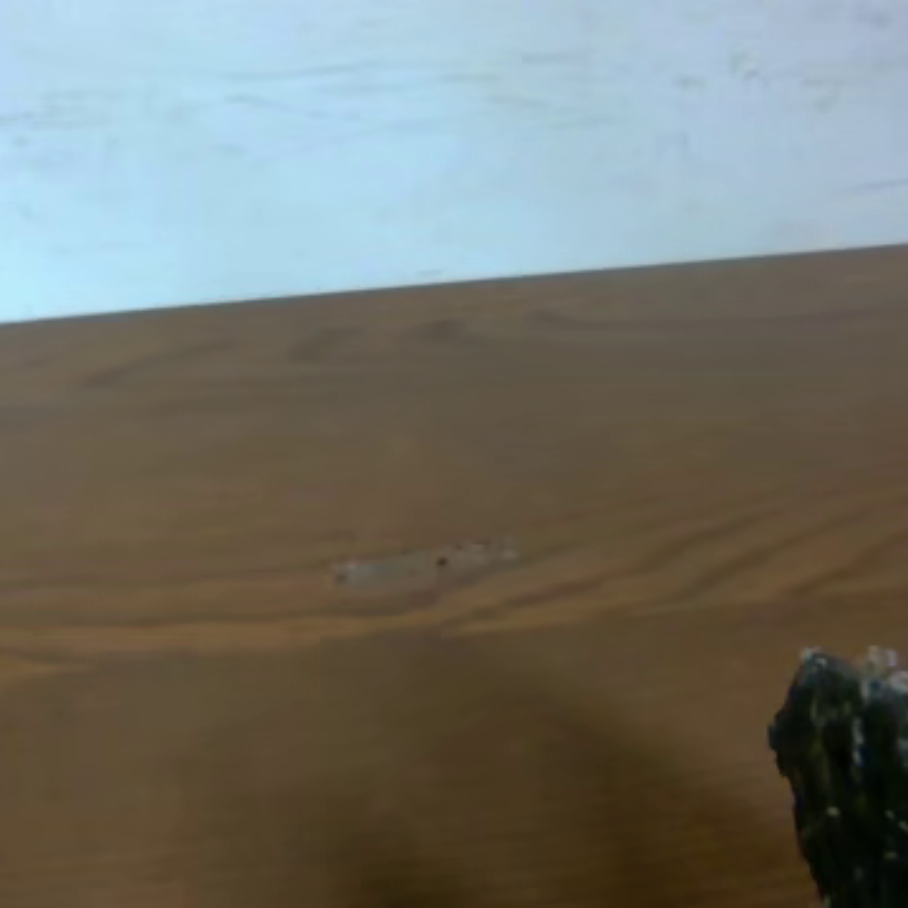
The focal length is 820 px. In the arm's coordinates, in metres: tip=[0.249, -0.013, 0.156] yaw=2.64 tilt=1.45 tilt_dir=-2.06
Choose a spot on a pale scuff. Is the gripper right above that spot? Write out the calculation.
Pale scuff: pixel (424, 563)
Going straight down, the gripper lands: below the image
Error right in the image: about 0.016 m
Error up in the image: about 0.223 m
Image right, in the arm's axes = (cos(yaw), sin(yaw)) = (cos(2.64), sin(2.64)) = (-0.877, 0.481)
Image up, in the arm's axes = (-sin(yaw), cos(yaw)) = (-0.481, -0.877)
Move = error right * image right + error up * image up = 0.016 * (-0.877, 0.481) + 0.223 * (-0.481, -0.877) = (-0.121, -0.188) m
Goal = tip + move = (0.249, -0.013) + (-0.121, -0.188) = (0.128, -0.201) m
Distance to move = sqrt((-0.121)^2 + (-0.188)^2) = 0.224 m
Lined up (within 0.02 m)? 0.224 >= 0.02, so no
